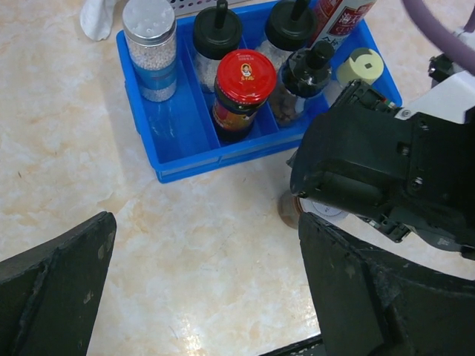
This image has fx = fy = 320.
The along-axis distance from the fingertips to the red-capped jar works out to 23.2 cm.
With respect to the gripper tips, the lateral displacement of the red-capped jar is 4.5 cm to the right.
